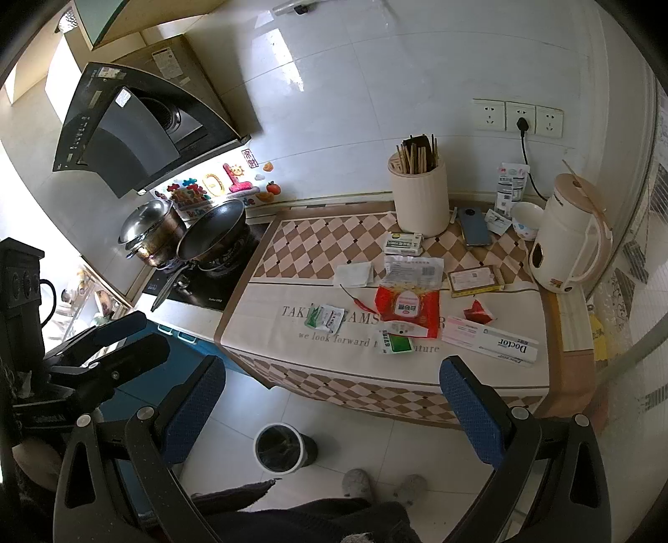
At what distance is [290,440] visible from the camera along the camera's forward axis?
1060 millimetres

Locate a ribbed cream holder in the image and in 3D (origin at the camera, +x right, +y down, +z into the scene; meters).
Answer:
[418, 196], at (0.213, -0.207, 0.582)

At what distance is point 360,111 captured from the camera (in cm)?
58.6

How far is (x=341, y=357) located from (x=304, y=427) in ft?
2.864

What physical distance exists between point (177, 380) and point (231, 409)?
0.372 m

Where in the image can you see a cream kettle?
[567, 238]

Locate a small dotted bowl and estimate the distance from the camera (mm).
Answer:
(527,220), 538 mm

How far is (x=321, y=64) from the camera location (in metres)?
0.489

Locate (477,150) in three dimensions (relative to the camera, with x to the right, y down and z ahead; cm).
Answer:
(39.7, -35.5, 55.5)

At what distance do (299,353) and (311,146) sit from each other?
1.973ft

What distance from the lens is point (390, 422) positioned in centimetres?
107.2

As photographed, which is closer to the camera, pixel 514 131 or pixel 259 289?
pixel 514 131

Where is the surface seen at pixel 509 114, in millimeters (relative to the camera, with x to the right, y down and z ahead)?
(443, -418, 426)

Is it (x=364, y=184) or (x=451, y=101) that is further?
(x=364, y=184)

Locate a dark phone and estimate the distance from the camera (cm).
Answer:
[475, 226], 61.9 cm

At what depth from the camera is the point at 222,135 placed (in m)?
0.650

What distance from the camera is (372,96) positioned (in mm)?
537

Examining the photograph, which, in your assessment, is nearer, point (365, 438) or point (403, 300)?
point (403, 300)

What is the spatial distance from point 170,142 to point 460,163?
2.669 feet

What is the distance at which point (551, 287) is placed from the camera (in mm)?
429

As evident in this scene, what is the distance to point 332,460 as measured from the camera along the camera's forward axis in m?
1.032
